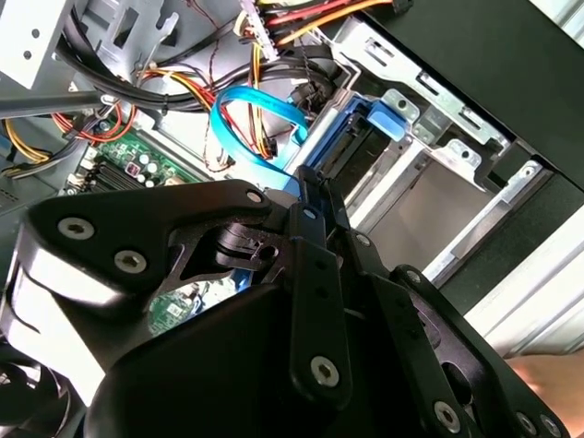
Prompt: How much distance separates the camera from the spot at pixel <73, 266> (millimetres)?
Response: 63

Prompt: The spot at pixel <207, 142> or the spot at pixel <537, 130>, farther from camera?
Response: spot at pixel <207, 142>

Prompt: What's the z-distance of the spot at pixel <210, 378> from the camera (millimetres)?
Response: 62

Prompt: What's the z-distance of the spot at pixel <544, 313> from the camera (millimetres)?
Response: 361

